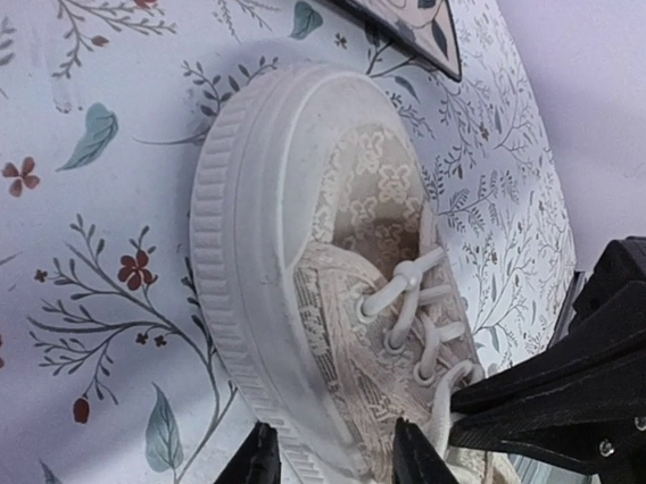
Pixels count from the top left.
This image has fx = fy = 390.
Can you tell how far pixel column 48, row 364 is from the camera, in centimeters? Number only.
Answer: 9.4
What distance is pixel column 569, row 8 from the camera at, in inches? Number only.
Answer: 16.4
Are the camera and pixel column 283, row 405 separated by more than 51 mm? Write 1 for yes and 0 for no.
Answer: 1
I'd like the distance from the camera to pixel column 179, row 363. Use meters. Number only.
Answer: 0.124
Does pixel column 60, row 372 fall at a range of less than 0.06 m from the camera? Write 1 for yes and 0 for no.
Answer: 0
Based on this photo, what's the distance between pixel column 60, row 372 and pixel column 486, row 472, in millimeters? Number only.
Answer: 149
